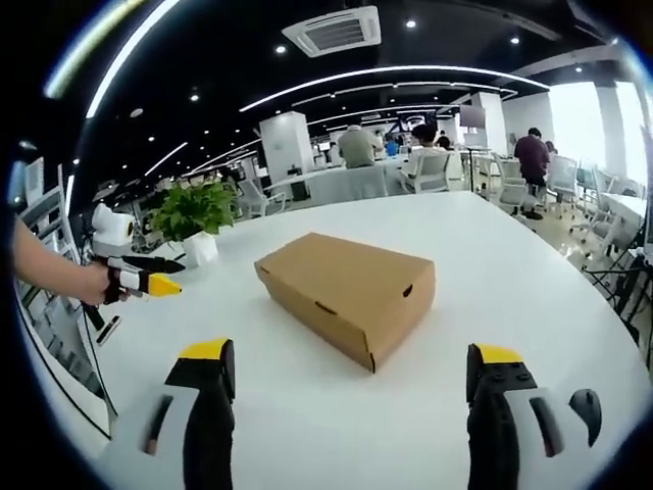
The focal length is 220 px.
> In this image, is the spot at (x=183, y=167) over 2.1 metres away from the camera?
Yes
> The spot at (x=298, y=66) is how far from the camera?
2.89 metres
> Can you tell how far the spot at (x=280, y=93) is from the camera?
3.61 metres
> What is the depth value of the spot at (x=393, y=79)?
4.03 metres
> Quick one: depth of the spot at (x=420, y=140)?
2.10 metres
> Figure out whether the spot at (x=357, y=246) or the spot at (x=291, y=287) is nearer the camera.
The spot at (x=291, y=287)
> How far is the spot at (x=291, y=287) located from the spot at (x=357, y=246)?
0.14 metres
